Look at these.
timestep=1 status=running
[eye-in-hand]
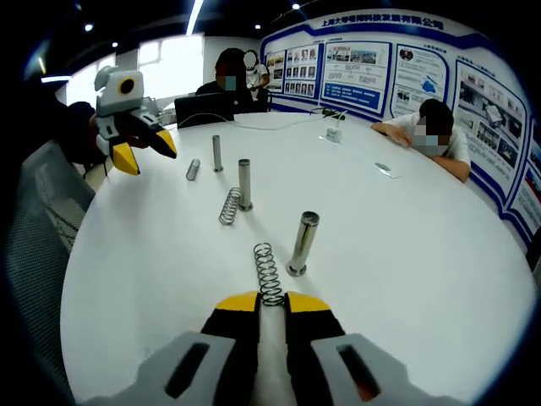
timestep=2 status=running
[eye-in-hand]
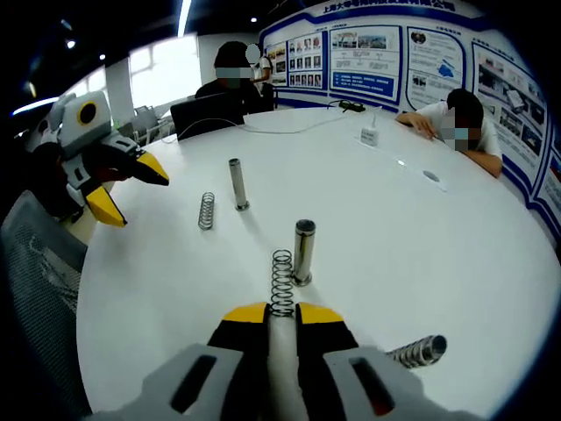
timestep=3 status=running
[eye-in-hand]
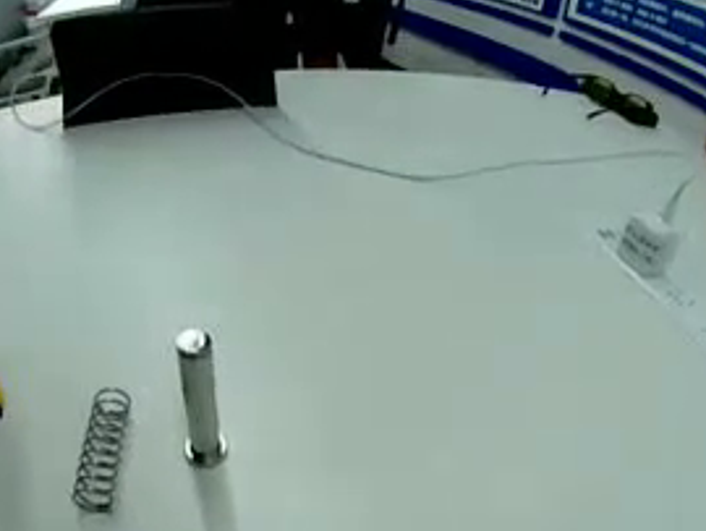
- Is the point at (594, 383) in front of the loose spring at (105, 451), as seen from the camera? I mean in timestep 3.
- Nope.
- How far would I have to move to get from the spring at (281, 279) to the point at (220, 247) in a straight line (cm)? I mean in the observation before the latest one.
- Roughly 6.6 centimetres in a straight line.
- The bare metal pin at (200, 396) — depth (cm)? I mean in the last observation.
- 17.5 centimetres or so.
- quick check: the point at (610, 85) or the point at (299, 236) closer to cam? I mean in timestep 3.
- Closer: the point at (299, 236)
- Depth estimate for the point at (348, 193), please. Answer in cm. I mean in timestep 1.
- 24.4 centimetres.
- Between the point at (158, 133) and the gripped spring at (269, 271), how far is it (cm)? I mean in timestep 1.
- About 21.4 centimetres.
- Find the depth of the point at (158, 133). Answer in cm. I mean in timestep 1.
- Maybe 18.2 centimetres.
